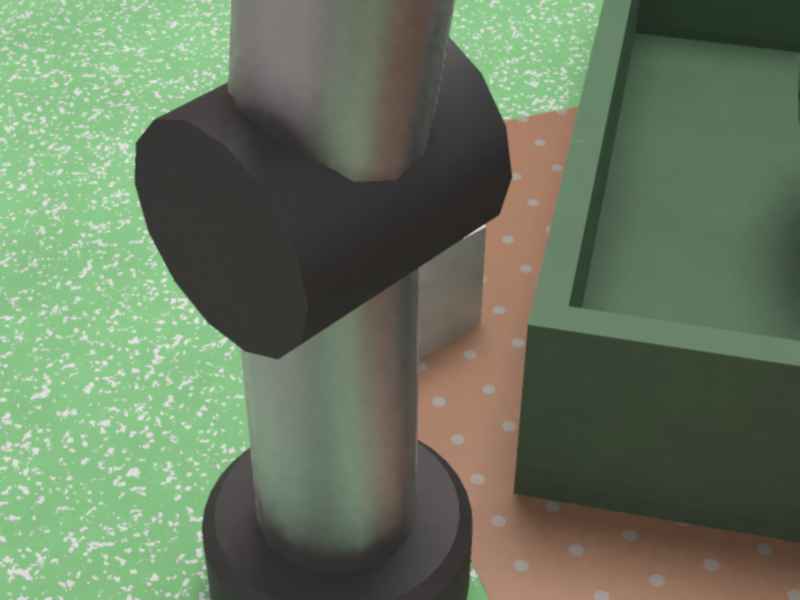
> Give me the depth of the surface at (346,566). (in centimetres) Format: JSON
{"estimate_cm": 40}
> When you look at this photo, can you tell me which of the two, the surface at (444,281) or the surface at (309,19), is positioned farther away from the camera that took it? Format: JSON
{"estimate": "surface at (444,281)"}
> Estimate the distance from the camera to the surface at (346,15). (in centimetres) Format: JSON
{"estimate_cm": 28}
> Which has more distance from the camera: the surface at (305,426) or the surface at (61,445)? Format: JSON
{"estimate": "surface at (61,445)"}
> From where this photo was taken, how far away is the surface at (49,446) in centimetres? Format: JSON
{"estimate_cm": 48}
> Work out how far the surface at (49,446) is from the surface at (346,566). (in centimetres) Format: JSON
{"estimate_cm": 14}
